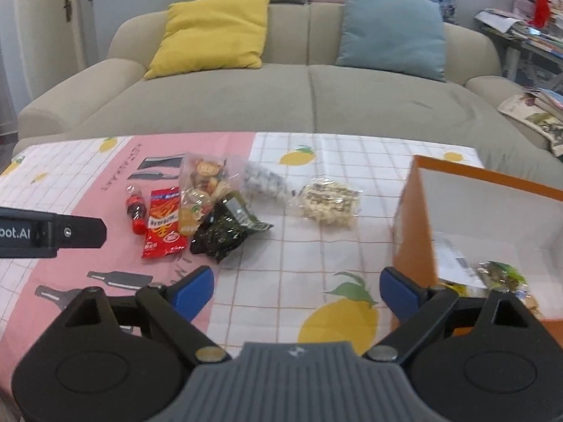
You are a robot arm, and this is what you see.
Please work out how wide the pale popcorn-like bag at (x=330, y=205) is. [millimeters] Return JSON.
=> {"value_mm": 84}
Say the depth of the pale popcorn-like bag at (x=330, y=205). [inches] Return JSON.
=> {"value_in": 15.4}
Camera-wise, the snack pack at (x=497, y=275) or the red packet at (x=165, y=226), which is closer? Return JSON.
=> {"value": "snack pack"}
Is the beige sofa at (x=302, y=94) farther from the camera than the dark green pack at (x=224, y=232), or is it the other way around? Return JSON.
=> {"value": "beige sofa"}
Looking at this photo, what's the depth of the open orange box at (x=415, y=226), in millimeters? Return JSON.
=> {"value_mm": 270}
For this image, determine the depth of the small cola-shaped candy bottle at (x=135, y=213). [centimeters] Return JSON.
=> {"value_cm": 36.4}
